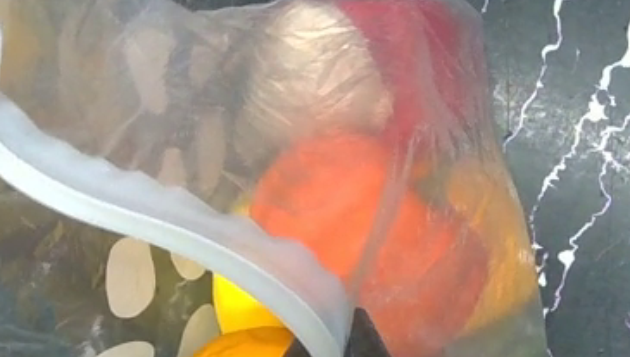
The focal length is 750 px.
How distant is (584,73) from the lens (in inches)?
13.65

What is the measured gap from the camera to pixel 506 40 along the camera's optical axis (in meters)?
0.36

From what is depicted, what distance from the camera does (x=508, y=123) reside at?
0.35 meters

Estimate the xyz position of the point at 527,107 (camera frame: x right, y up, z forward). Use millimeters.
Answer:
(101, 33, 353)

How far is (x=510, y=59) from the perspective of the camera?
356mm

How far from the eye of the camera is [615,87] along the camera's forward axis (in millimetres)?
343

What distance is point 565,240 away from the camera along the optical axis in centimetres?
34.5

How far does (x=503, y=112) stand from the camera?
14.00 inches

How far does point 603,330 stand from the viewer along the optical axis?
1.111 feet

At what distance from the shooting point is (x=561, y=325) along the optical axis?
1.127ft
